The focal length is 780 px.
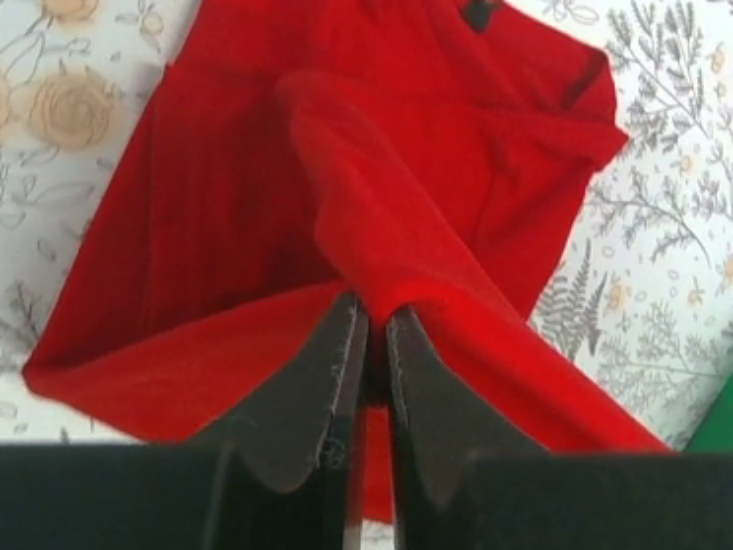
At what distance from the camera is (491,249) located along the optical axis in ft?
1.249

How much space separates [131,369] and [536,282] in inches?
8.53

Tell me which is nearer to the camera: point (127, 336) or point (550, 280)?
point (127, 336)

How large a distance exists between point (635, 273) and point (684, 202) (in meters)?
0.058

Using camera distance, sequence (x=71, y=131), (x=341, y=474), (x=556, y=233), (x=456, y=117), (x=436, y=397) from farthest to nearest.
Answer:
(x=556, y=233) → (x=456, y=117) → (x=71, y=131) → (x=436, y=397) → (x=341, y=474)

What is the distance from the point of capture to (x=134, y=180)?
28.5 centimetres

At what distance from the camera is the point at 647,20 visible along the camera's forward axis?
42.3cm

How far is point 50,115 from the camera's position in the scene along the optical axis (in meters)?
0.268

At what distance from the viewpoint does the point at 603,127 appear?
389 millimetres

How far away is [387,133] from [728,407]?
13.30 inches

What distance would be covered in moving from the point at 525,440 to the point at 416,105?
10.89 inches

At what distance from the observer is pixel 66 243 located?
0.922 ft

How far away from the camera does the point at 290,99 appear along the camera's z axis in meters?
0.296

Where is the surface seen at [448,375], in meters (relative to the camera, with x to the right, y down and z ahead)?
(0.011, 0.013, 0.103)

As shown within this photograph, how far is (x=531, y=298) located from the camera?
397 millimetres

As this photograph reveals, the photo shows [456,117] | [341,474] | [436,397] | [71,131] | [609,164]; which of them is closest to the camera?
[341,474]

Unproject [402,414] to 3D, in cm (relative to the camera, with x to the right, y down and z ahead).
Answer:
(0.4, 1.6, 9.0)

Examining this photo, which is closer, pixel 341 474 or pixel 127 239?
pixel 341 474

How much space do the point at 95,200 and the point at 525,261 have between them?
20.9 cm

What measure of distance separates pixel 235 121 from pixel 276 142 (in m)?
0.018

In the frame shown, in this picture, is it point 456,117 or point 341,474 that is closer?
point 341,474

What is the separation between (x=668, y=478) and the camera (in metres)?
0.033

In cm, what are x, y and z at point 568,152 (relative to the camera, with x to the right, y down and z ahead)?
(10.2, -6.2, 38.5)
